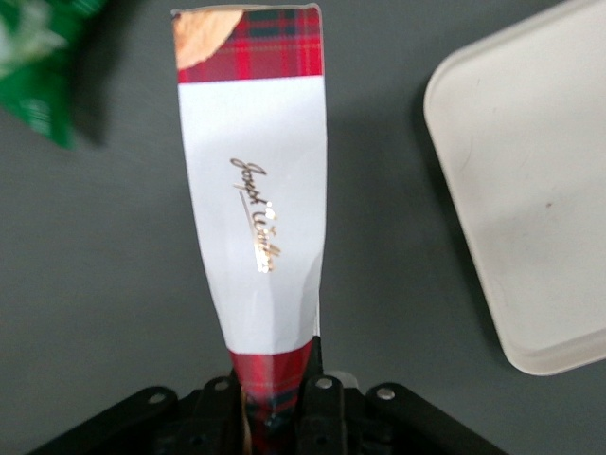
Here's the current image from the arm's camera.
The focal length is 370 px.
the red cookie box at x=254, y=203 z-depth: 9.0 cm
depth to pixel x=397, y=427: 9.7 cm
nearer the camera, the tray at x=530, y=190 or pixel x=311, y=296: pixel x=311, y=296
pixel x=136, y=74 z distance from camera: 23.5 cm
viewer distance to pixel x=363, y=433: 10.5 cm
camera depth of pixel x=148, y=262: 26.7 cm
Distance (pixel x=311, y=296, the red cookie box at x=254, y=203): 3.0 cm
